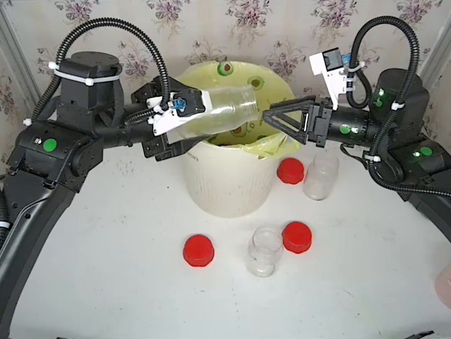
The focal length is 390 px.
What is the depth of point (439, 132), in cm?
117.7
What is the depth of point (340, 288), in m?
0.87
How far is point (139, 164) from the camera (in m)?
1.08
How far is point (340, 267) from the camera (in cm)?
91.4
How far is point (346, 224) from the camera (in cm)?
97.1
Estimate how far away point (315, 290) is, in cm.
86.9
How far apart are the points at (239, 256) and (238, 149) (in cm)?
30.2
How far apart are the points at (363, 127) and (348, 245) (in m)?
0.43
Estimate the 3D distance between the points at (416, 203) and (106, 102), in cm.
42.8
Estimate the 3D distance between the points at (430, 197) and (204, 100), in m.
0.32
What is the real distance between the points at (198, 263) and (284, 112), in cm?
45.6
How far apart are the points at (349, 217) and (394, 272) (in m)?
0.16
